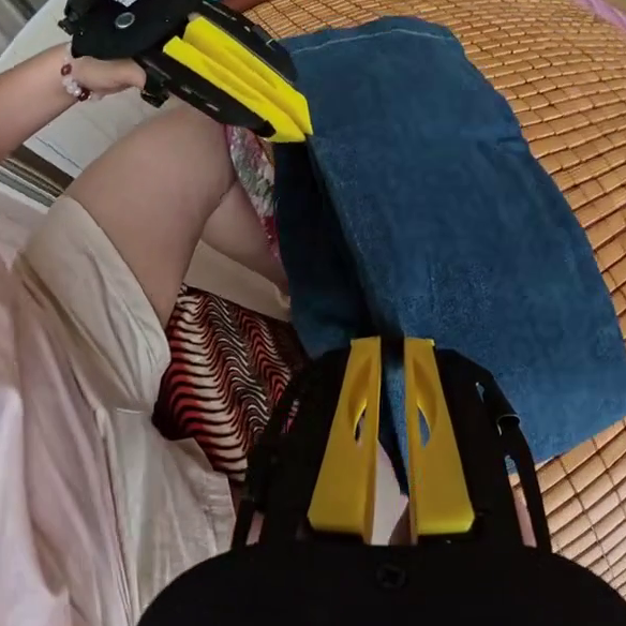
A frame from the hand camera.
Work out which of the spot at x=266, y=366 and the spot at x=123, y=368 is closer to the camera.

Should be the spot at x=123, y=368.

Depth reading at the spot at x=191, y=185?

Somewhere near 14 inches.

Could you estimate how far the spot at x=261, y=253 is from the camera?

24 inches or so.

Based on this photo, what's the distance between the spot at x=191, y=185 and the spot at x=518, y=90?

Roughly 17 inches in a straight line.

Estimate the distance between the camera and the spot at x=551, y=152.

Approximately 10 inches.

